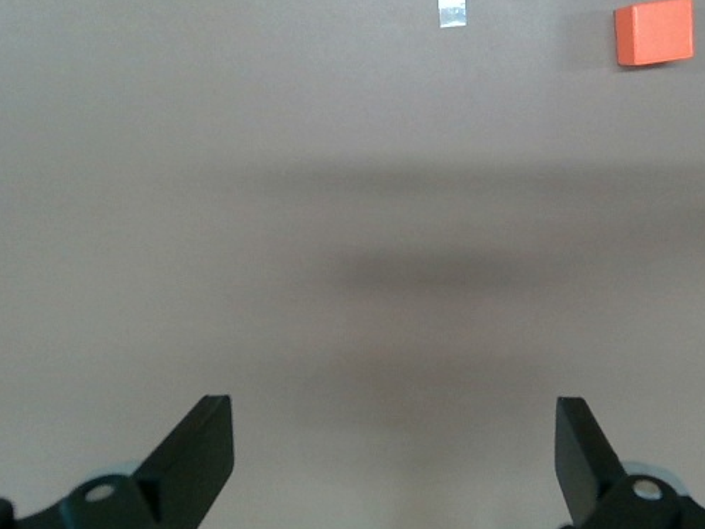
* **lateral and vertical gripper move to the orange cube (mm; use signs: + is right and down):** (+198, -178)
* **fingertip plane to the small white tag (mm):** 353
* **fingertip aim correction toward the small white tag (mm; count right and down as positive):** (+29, -212)
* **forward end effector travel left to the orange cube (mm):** 312
